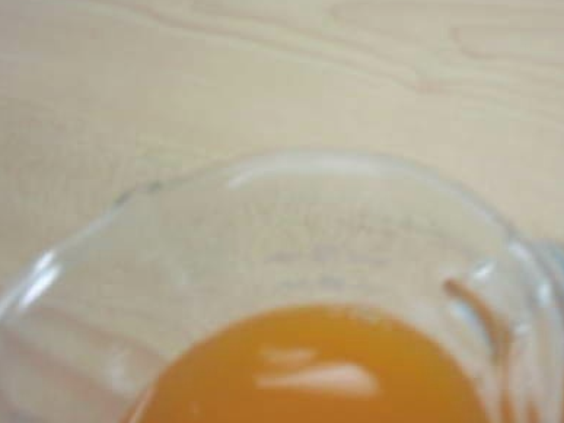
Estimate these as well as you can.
**Depth estimate for the spot at pixel (x=558, y=416), please.
A. 11.9 centimeters
B. 7.0 centimeters
C. 4.1 centimeters**
A.

**What's the depth of the spot at pixel (x=553, y=385) in this frame?
A. 12.4 centimeters
B. 22.8 centimeters**
A.

**Of the spot at pixel (x=553, y=76) and the spot at pixel (x=130, y=309), which is a longer way from the camera?
A. the spot at pixel (x=553, y=76)
B. the spot at pixel (x=130, y=309)**
A.

**Camera distance of the spot at pixel (x=127, y=218)?
A. 18.2 centimeters
B. 8.3 centimeters
C. 3.8 centimeters**
A.

**Depth estimate for the spot at pixel (x=145, y=43), please.
A. 25.4 centimeters
B. 37.2 centimeters
C. 54.4 centimeters
D. 79.7 centimeters**
A.

